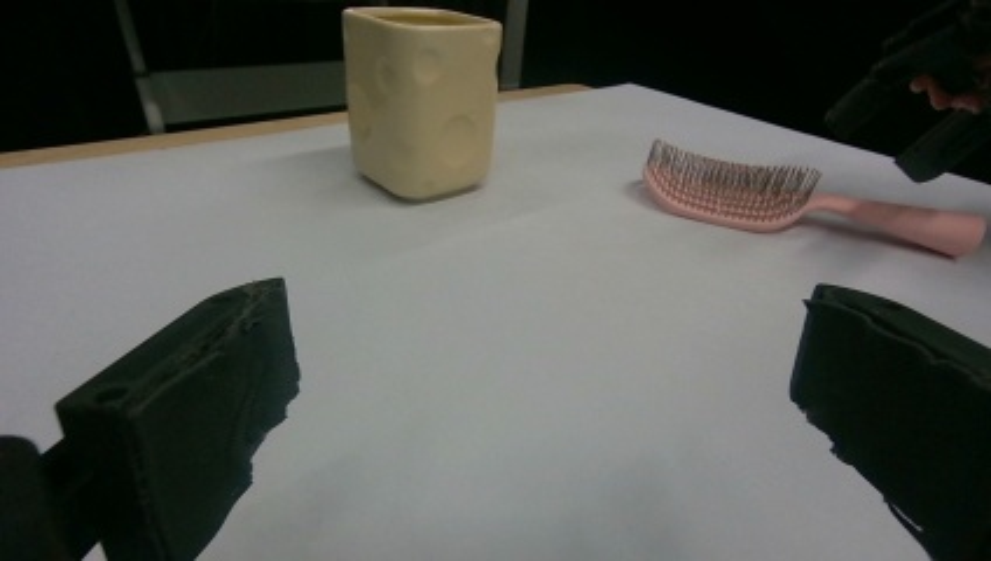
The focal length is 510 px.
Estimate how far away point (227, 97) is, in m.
1.59
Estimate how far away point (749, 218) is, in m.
0.35
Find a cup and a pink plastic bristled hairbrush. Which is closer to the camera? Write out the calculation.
Cup: pixel (421, 52), depth ≈ 28.9 cm
Pink plastic bristled hairbrush: pixel (723, 192), depth ≈ 36.6 cm
Depths: 28.9 < 36.6
Closer to the camera: cup
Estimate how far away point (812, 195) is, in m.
0.37
